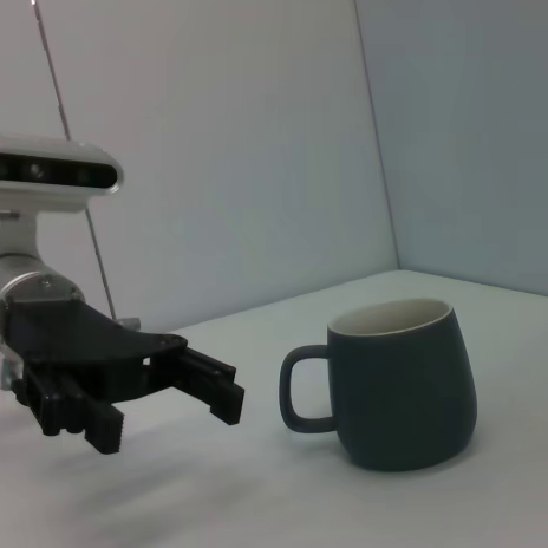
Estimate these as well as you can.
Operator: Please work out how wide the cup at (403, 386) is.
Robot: ~0.136 meters
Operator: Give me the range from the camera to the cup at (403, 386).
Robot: ~0.432 meters
